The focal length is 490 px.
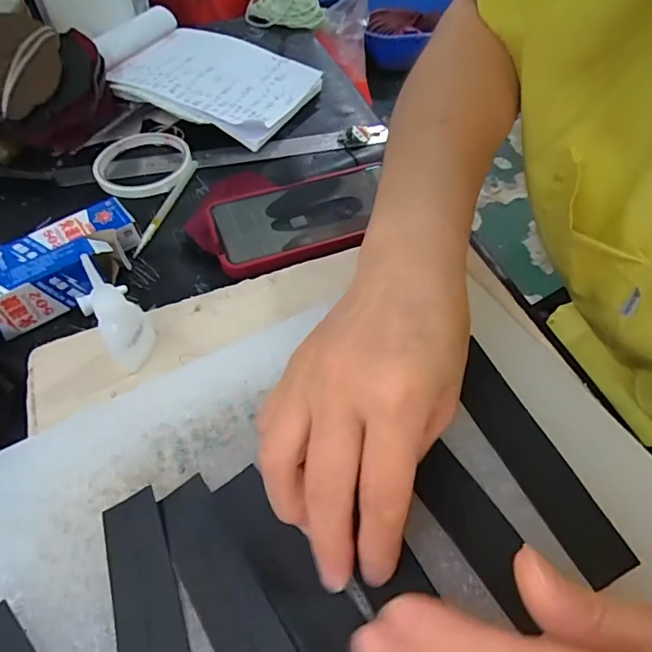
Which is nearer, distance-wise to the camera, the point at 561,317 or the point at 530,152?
the point at 530,152

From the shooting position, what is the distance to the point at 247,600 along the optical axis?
7.77 inches

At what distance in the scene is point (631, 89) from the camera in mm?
242

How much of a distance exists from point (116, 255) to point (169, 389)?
0.523ft

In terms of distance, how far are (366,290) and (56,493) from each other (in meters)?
0.175

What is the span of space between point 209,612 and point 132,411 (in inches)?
4.18

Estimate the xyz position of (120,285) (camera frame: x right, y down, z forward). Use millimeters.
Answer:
(-152, -30, 361)

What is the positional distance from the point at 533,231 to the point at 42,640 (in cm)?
158.5

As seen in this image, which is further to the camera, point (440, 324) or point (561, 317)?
point (561, 317)

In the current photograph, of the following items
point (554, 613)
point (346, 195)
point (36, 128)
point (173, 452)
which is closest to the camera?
point (554, 613)

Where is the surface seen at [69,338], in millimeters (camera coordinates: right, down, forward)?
(-163, 8, 309)

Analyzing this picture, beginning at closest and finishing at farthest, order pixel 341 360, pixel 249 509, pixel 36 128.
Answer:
1. pixel 341 360
2. pixel 249 509
3. pixel 36 128

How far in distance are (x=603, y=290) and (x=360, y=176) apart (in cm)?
21.6

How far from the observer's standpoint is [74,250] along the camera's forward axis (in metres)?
0.340

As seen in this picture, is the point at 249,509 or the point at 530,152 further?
the point at 530,152

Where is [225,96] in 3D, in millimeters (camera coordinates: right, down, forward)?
(-99, -227, 483)

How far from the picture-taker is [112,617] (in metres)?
0.198

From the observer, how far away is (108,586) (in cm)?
20.5

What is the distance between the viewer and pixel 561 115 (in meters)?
0.284

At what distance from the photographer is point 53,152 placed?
46.8cm

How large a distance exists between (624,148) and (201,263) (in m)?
0.289

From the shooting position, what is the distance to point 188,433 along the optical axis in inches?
9.68

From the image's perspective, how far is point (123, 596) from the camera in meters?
0.203
